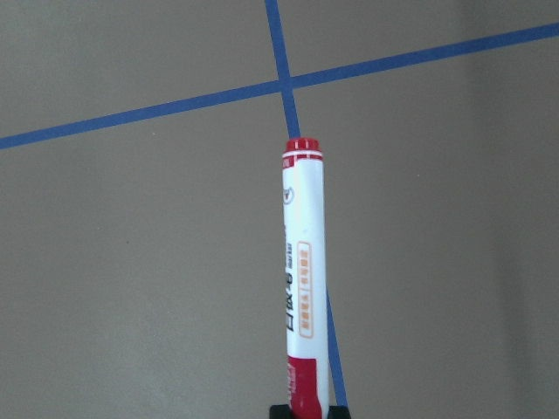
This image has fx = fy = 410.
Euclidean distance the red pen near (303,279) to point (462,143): 26.4 cm
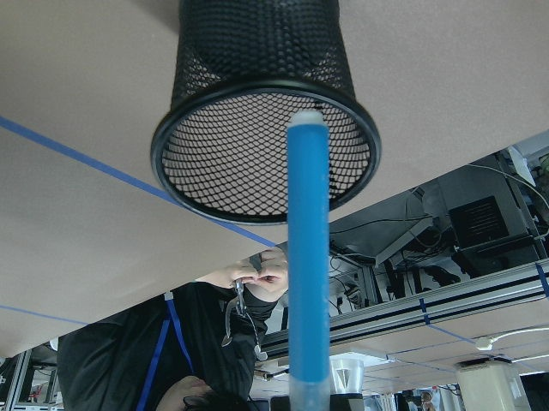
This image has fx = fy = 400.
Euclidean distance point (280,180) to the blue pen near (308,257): 9.4 cm
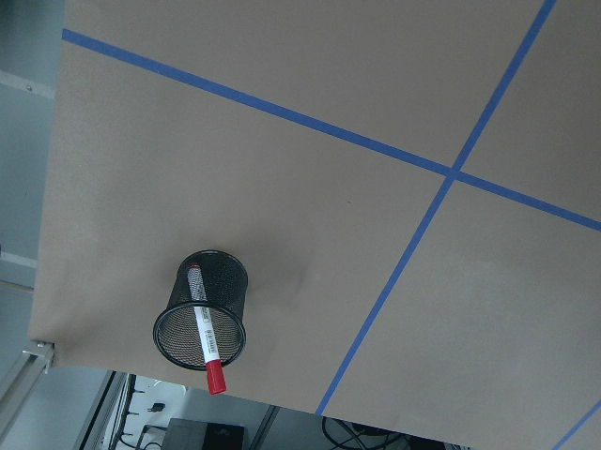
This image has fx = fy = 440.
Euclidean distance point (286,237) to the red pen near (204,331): 13.6 cm
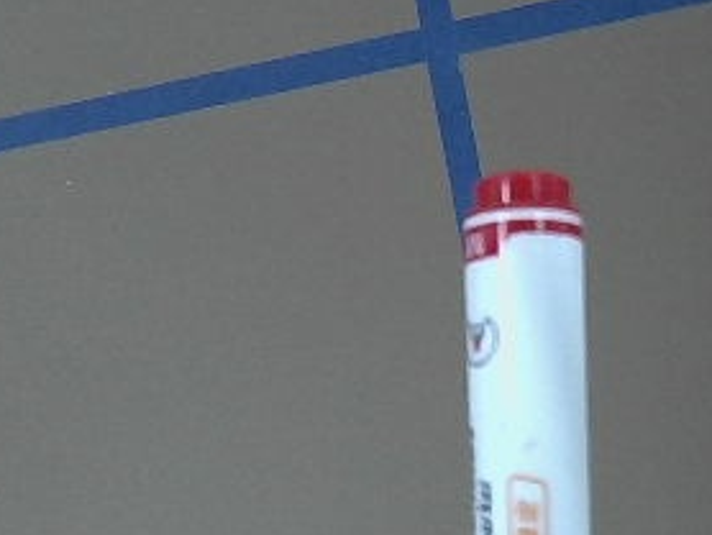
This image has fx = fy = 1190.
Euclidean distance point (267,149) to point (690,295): 14.0 cm
